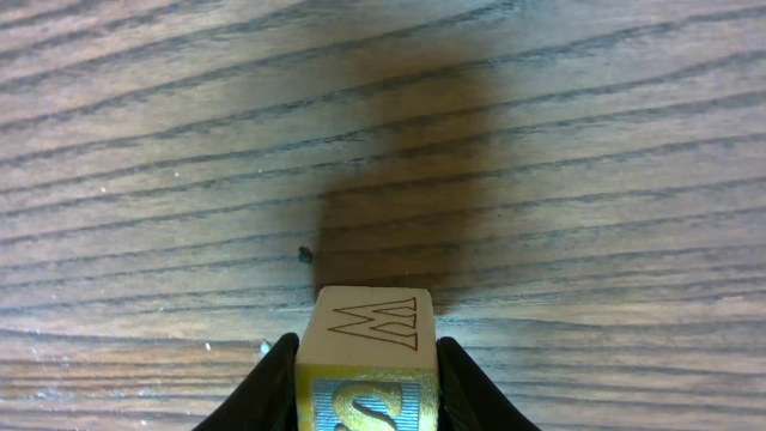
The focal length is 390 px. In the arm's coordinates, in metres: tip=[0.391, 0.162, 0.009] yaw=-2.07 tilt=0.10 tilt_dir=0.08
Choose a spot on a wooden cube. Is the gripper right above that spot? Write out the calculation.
Wooden cube: at (365, 360)
Going straight down, the gripper lands at: (378, 356)
Offset right in the image ~ -0.002 m
Offset up in the image ~ 0.012 m
Image right, in the arm's axes = (cos(yaw), sin(yaw)) = (cos(-2.07), sin(-2.07)) = (-0.479, -0.878)
Image up, in the arm's axes = (-sin(yaw), cos(yaw)) = (0.878, -0.479)
Move = offset right * image right + offset up * image up = -0.002 * (-0.479, -0.878) + 0.012 * (0.878, -0.479) = (0.011, -0.004) m
Target = tip + move = (0.391, 0.162) + (0.011, -0.004) = (0.402, 0.158) m
Length of the move = sqrt(0.011**2 + (-0.004)**2) = 0.012 m
Lined up (within 0.02 m)? 0.012 < 0.02, so yes
